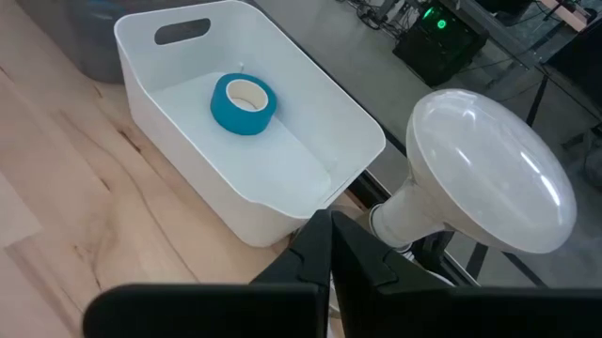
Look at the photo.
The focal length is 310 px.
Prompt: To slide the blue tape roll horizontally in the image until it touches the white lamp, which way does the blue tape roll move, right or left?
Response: right

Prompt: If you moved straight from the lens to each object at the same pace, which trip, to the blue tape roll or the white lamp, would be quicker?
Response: the white lamp

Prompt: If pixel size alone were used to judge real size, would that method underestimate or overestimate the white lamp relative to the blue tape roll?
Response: overestimate

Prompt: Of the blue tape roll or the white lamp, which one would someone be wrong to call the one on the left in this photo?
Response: the white lamp

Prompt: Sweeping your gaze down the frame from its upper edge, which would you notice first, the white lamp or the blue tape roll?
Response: the blue tape roll

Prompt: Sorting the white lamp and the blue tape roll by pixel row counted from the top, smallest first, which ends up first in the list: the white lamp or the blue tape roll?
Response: the blue tape roll

